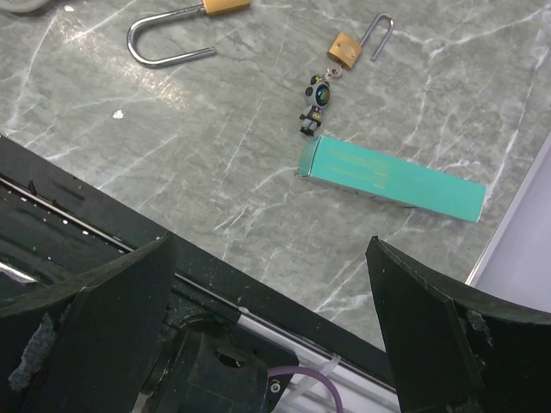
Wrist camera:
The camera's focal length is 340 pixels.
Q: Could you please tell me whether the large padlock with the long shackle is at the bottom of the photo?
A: No, it's at the top.
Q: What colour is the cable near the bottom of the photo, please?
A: Purple
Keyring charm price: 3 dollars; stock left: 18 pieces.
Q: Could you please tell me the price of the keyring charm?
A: 3 dollars
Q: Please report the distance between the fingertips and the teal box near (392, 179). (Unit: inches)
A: 8.5
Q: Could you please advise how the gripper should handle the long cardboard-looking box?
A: Grip it gently across its narrow sides so that it isn't crushed.
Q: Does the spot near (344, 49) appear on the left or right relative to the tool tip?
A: right
